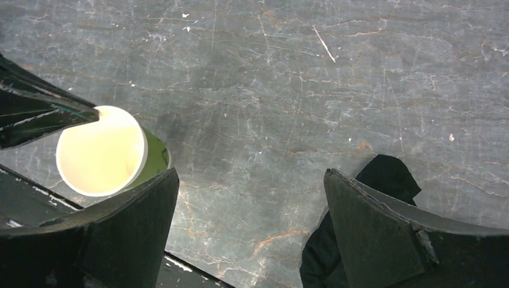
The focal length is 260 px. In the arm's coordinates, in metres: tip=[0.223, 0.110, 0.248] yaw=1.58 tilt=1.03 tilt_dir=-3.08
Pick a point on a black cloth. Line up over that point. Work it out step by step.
Black cloth: at (384, 175)
Going straight down, the gripper lands at: (267, 178)
Offset right in the image ≈ 0.153 m
Offset up in the image ≈ 0.003 m
Image right, in the arm's axes = (cos(yaw), sin(yaw)) = (cos(1.58), sin(1.58)) = (-0.009, 1.000)
Image up, in the arm's axes = (-sin(yaw), cos(yaw)) = (-1.000, -0.009)
Move = offset right * image right + offset up * image up = 0.153 * (-0.009, 1.000) + 0.003 * (-1.000, -0.009) = (-0.004, 0.153) m
Goal = tip + move = (0.223, 0.110) + (-0.004, 0.153) = (0.219, 0.263) m
Length of the move = sqrt((-0.004)^2 + 0.153^2) = 0.153 m
Lined up already (within 0.02 m)? 0.153 >= 0.02, so no
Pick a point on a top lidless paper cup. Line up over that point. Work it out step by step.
Top lidless paper cup: at (111, 155)
Going straight down, the gripper lands at: (267, 178)
Offset right in the image ≈ -0.170 m
Offset up in the image ≈ 0.025 m
Image right, in the arm's axes = (cos(yaw), sin(yaw)) = (cos(1.58), sin(1.58)) = (-0.009, 1.000)
Image up, in the arm's axes = (-sin(yaw), cos(yaw)) = (-1.000, -0.009)
Move = offset right * image right + offset up * image up = -0.170 * (-0.009, 1.000) + 0.025 * (-1.000, -0.009) = (-0.023, -0.170) m
Goal = tip + move = (0.223, 0.110) + (-0.023, -0.170) = (0.200, -0.060) m
Length of the move = sqrt((-0.023)^2 + (-0.170)^2) = 0.172 m
Lined up already (within 0.02 m)? 0.172 >= 0.02, so no
